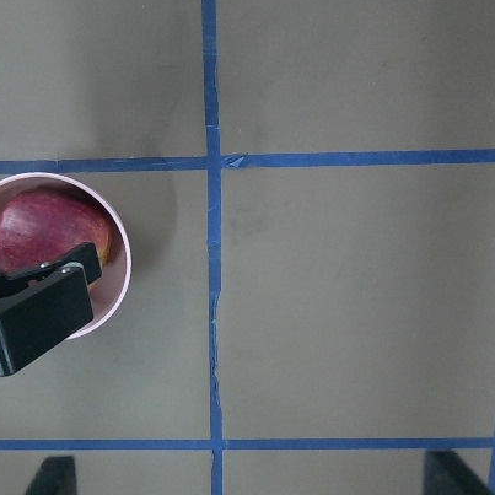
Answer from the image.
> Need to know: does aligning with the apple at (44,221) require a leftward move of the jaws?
Yes.
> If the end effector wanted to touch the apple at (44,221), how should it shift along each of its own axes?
Left by 12.0 centimeters, up by 6.1 centimeters, forward by 22.5 centimeters.
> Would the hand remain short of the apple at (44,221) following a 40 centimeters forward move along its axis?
No.
